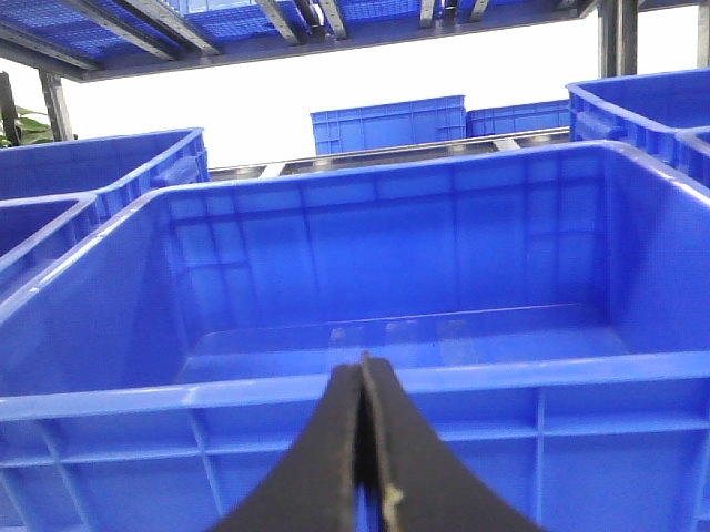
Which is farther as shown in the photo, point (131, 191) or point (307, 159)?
point (307, 159)

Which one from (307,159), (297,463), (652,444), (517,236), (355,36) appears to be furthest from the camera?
(355,36)

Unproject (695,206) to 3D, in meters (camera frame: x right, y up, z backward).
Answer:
(0.215, 0.029, -0.344)

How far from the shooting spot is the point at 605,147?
0.47 meters

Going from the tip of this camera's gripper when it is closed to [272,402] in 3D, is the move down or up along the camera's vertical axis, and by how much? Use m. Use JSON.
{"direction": "down", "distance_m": 0.028}

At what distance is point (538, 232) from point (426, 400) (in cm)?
33.8

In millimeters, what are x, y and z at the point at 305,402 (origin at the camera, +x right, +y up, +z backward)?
(-19, -61, -221)

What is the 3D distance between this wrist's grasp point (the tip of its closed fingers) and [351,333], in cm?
42.8

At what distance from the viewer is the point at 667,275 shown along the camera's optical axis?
387mm

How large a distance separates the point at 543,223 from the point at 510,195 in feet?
0.14

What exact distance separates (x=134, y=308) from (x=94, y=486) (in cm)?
22.0

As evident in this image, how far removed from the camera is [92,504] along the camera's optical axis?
9.88 inches

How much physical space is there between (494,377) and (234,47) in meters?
2.19

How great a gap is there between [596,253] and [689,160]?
107mm

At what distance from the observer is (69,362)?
0.36 meters

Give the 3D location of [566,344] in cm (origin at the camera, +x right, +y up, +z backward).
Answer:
(19.0, -8.0, -48.5)

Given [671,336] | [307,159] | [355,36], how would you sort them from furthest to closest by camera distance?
[355,36], [307,159], [671,336]

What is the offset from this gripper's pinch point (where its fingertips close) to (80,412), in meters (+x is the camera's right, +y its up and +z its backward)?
(-0.113, -0.033, -0.107)

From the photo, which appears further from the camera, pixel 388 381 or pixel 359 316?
pixel 359 316

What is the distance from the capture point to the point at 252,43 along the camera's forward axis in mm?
2153

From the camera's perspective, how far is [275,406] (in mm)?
224

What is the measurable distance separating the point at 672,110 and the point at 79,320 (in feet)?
2.61

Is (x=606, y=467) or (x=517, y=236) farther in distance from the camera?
(x=517, y=236)

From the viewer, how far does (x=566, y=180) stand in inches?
19.33

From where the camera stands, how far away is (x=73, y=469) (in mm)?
242

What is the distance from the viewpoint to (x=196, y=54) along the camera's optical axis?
2.18 m

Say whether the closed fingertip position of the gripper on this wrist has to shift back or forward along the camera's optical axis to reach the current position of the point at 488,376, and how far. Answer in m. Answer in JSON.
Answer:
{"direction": "forward", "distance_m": 0.097}
